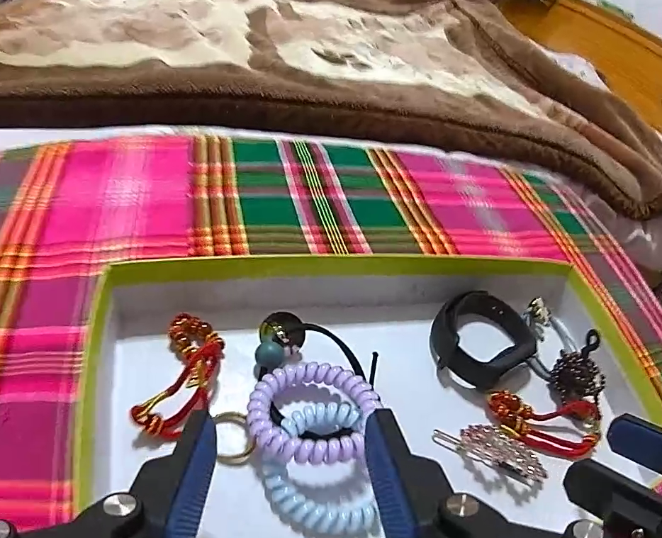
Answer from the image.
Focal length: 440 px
How much distance separates the camera from the plaid cloth seen at (26, 261)? Tell me briefly.
It's roughly 20.2 cm from the lens.
Is the point at (454, 274) nearer to the camera than the point at (242, 212), or the other way round? Tell me briefly.
The point at (454, 274).
Which of these is closer to the viewer: the point at (453, 101) or the tray seen at (331, 265)? Tell me briefly.
That would be the tray seen at (331, 265).
Depth ordering question: the point at (505, 34) in front of the point at (469, 303) relative to the camera?
no
distance from the point at (615, 413) to the plaid cloth seen at (26, 261)? Tell me briefly.
Looks like 35.9 cm.
Along the viewing direction, how far away is the point at (615, 413)? Tell me briefly.
Somewhere near 21.6 cm.
how far away is the point at (14, 242) from the camera in this shot
Tell me briefly.
Roughly 20.9 cm from the viewpoint.
The point at (454, 274) and the tray seen at (331, 265): distance? Tell me briefly.
Approximately 7.3 cm.
